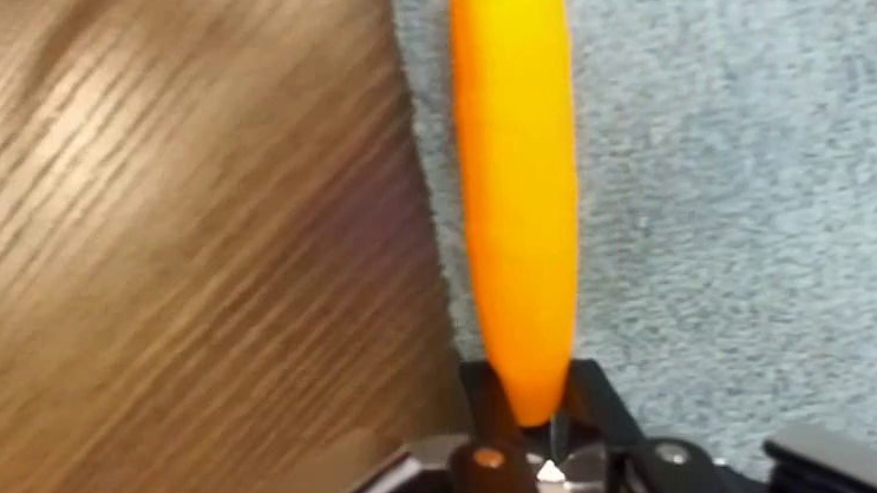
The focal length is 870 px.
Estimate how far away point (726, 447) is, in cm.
19.4
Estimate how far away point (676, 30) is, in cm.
17.7
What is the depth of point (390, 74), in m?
0.195
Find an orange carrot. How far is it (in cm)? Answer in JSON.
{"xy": [518, 168], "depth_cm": 15.6}
